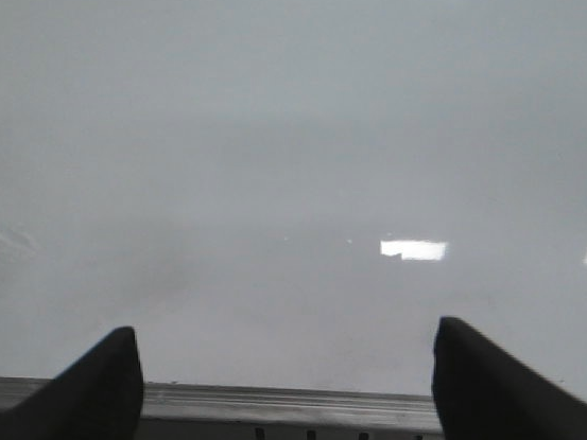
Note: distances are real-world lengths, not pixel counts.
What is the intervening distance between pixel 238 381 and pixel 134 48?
189 mm

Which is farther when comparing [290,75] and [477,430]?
[290,75]

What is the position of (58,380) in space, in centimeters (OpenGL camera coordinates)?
(-4.0, -2.7, -8.8)

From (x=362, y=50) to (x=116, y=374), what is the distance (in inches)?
8.62

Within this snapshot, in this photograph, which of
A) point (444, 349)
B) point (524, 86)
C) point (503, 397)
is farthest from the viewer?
point (524, 86)

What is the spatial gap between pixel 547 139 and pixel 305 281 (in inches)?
5.68

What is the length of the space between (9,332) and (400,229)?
0.743 ft

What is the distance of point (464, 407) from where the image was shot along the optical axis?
10.0 cm

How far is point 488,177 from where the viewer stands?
27.1 centimetres

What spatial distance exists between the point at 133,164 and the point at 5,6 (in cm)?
10.8

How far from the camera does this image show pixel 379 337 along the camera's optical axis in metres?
0.28

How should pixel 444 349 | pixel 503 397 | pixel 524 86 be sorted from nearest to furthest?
pixel 503 397 → pixel 444 349 → pixel 524 86

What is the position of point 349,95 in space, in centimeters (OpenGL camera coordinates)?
(2.9, 6.5, -27.2)

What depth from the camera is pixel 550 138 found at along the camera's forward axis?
0.27 metres

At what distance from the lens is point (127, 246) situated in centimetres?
28.8

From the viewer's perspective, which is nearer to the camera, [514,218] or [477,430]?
[477,430]

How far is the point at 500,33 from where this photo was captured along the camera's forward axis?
10.44 inches

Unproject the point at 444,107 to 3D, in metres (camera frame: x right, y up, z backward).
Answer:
(0.078, 0.058, -0.270)

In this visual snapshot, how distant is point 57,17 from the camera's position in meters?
0.28

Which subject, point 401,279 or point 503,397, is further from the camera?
point 401,279

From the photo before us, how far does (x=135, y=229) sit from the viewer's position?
0.940ft

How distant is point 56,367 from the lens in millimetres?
295

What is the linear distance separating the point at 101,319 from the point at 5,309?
5.5 centimetres
